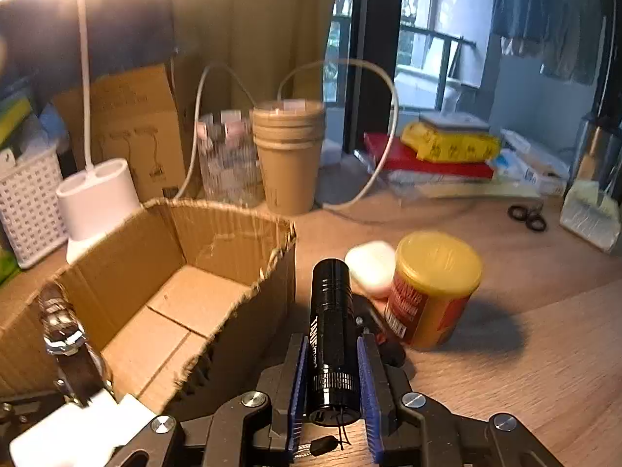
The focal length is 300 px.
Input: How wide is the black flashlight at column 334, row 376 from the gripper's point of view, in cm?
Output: 1.8 cm.
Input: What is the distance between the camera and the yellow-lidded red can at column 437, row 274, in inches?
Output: 6.5 in.
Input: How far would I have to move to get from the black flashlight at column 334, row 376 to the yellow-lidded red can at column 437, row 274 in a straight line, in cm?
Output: 9.4 cm.
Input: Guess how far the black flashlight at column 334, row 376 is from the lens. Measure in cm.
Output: 10.2 cm.
